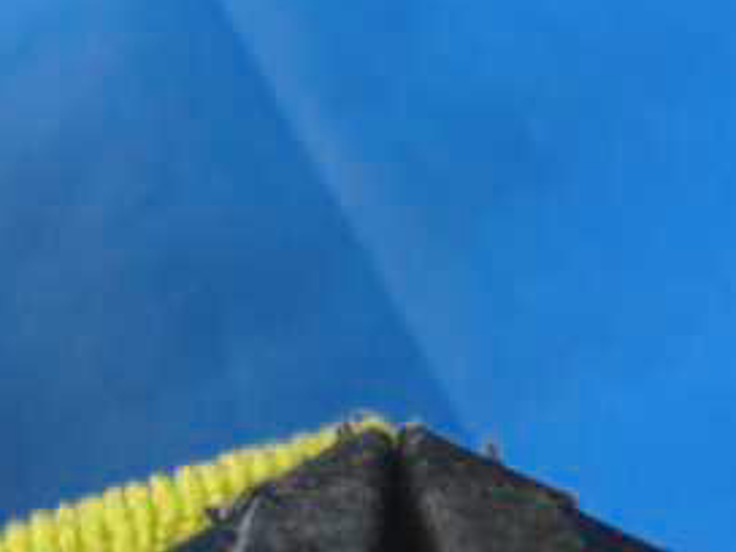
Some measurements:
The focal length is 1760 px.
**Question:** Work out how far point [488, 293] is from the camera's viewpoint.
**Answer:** Approximately 33.2 centimetres.

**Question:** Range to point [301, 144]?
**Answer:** About 34.3 centimetres.

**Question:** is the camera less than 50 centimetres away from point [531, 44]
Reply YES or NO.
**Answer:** YES

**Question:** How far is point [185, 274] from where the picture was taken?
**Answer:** Roughly 33.4 centimetres.

